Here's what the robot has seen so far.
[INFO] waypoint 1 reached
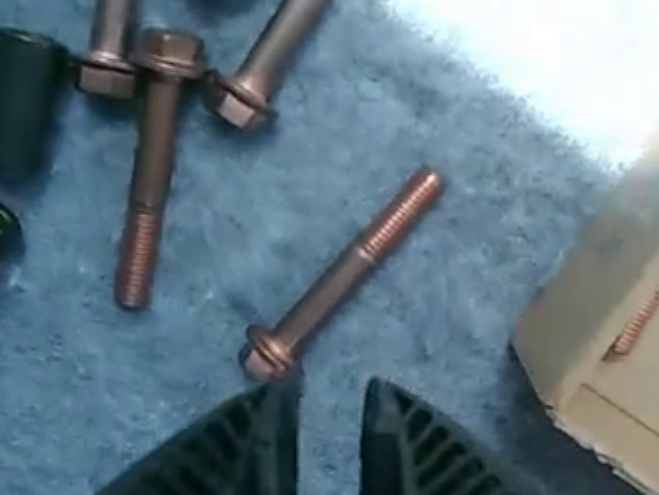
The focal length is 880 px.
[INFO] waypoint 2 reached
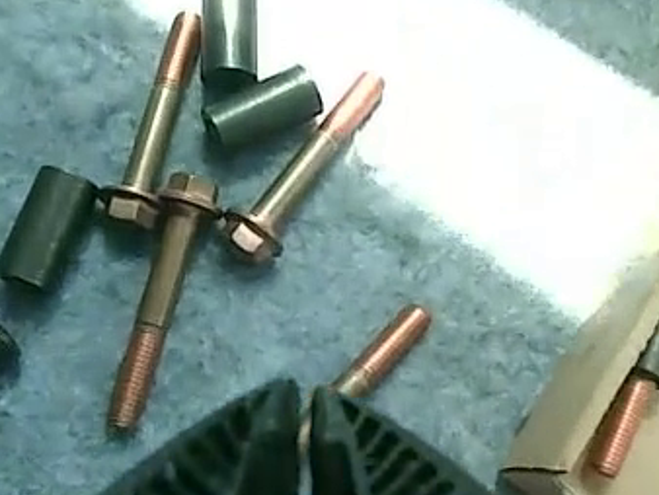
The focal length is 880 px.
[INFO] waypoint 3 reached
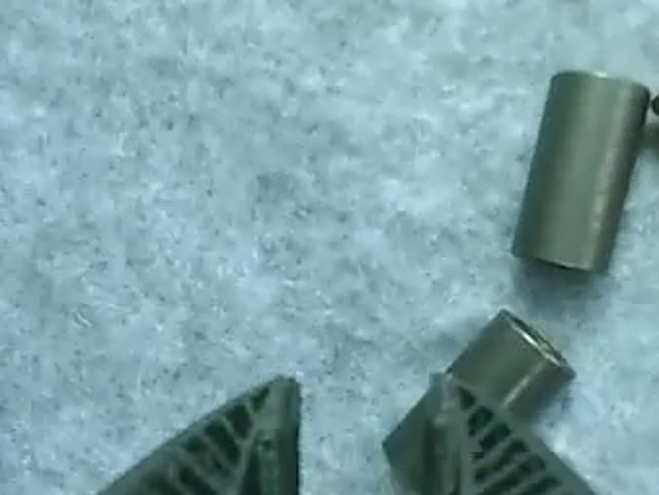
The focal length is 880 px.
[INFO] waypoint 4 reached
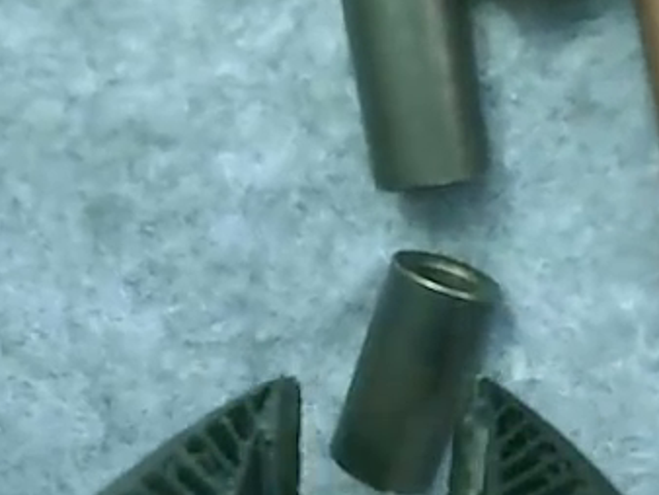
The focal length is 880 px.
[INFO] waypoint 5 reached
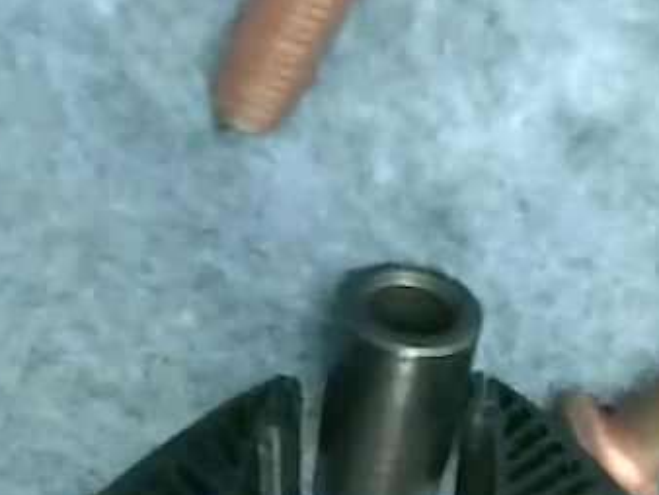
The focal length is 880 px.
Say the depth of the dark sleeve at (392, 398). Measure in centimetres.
9.9

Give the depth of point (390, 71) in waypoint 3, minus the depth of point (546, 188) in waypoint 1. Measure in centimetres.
-7.0

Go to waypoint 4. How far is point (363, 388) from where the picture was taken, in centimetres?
13.2

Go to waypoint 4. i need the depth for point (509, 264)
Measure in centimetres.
13.4

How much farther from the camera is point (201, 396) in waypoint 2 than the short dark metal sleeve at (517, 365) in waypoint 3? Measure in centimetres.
10.2

